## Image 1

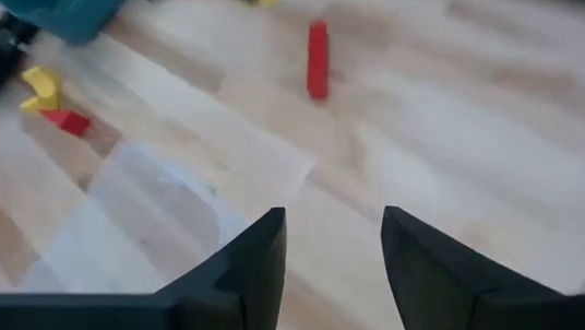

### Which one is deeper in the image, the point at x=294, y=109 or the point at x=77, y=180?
Looks like the point at x=77, y=180.

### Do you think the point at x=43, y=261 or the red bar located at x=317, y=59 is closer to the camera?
Going with the red bar located at x=317, y=59.

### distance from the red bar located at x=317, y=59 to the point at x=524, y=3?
About 7.7 inches apart.

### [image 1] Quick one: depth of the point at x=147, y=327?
Approximately 1.4 inches.

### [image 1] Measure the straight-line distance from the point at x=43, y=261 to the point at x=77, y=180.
roughly 3.9 inches

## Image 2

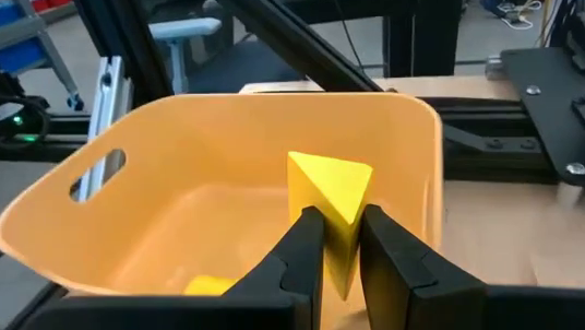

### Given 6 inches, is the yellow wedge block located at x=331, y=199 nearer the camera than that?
yes

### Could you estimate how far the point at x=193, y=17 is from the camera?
That's 48.2 inches.

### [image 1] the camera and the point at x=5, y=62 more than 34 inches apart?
no

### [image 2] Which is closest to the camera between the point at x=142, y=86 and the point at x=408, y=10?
The closer one is the point at x=142, y=86.

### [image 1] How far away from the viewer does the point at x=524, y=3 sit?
Around 12.4 inches.

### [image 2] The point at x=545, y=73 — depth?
Roughly 12.1 inches.

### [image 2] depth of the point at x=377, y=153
Roughly 8.8 inches from the viewpoint.

